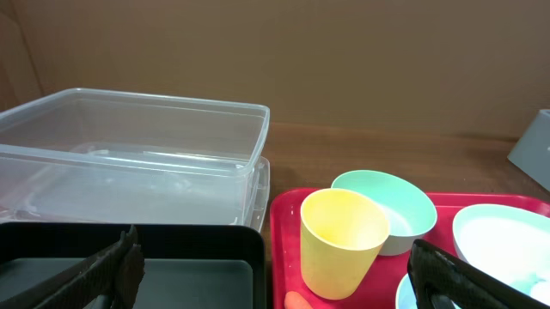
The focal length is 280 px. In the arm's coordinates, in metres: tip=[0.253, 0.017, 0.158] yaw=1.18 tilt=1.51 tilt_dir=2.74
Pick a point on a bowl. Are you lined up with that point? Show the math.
Bowl: pixel (406, 202)
Going straight down, the gripper lands: below the image
Offset right in the image ≈ 0.186 m
Offset up in the image ≈ 0.224 m
Image right, in the arm's axes = (cos(yaw), sin(yaw)) = (cos(1.18), sin(1.18)) = (0.381, 0.925)
Image up, in the arm's axes = (-sin(yaw), cos(yaw)) = (-0.925, 0.381)
Move = offset right * image right + offset up * image up = 0.186 * (0.381, 0.925) + 0.224 * (-0.925, 0.381) = (-0.136, 0.257) m
Target = tip + move = (0.253, 0.017) + (-0.136, 0.257) = (0.117, 0.274) m
Distance to move = sqrt((-0.136)^2 + 0.257^2) = 0.291 m
Lined up (within 0.02 m)? 0.291 >= 0.02, so no
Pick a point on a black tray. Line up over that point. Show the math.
Black tray: pixel (204, 258)
Going straight down, the gripper lands: below the image
Offset right in the image ≈ -0.061 m
Offset up in the image ≈ 0.134 m
Image right, in the arm's axes = (cos(yaw), sin(yaw)) = (cos(1.18), sin(1.18)) = (0.381, 0.925)
Image up, in the arm's axes = (-sin(yaw), cos(yaw)) = (-0.925, 0.381)
Move = offset right * image right + offset up * image up = -0.061 * (0.381, 0.925) + 0.134 * (-0.925, 0.381) = (-0.147, -0.005) m
Target = tip + move = (0.253, 0.017) + (-0.147, -0.005) = (0.106, 0.012) m
Distance to move = sqrt((-0.147)^2 + (-0.005)^2) = 0.147 m
Lined up before moving (within 0.02 m)? 0.147 >= 0.02, so no
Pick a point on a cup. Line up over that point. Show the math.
Cup: pixel (345, 228)
Going straight down, the gripper lands: below the image
Offset right in the image ≈ 0.081 m
Offset up in the image ≈ 0.143 m
Image right, in the arm's axes = (cos(yaw), sin(yaw)) = (cos(1.18), sin(1.18)) = (0.381, 0.925)
Image up, in the arm's axes = (-sin(yaw), cos(yaw)) = (-0.925, 0.381)
Move = offset right * image right + offset up * image up = 0.081 * (0.381, 0.925) + 0.143 * (-0.925, 0.381) = (-0.101, 0.129) m
Target = tip + move = (0.253, 0.017) + (-0.101, 0.129) = (0.152, 0.146) m
Distance to move = sqrt((-0.101)^2 + 0.129^2) = 0.164 m
Lined up before moving (within 0.02 m)? 0.164 >= 0.02, so no
